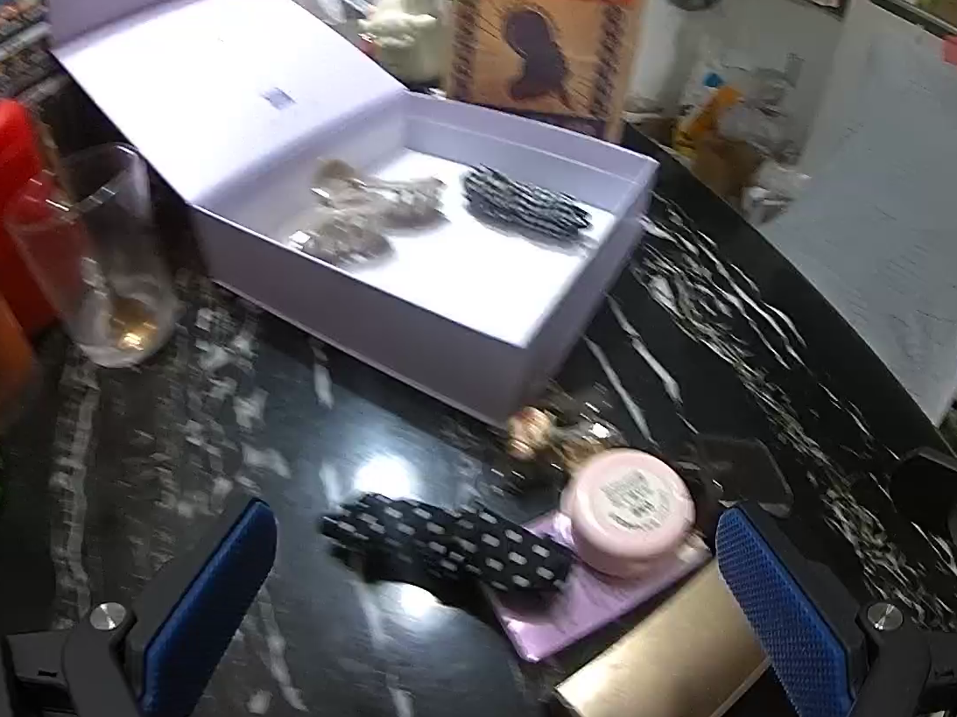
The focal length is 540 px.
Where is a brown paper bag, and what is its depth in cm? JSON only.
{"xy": [547, 17], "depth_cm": 36.2}
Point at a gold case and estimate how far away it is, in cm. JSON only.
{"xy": [661, 691], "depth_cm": 14.3}
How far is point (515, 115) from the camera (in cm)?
42.3
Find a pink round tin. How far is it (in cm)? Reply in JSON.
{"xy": [626, 498], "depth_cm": 19.5}
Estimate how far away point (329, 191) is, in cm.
33.4
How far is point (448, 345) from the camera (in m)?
0.240
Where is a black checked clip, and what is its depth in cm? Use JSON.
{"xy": [525, 200], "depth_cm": 35.0}
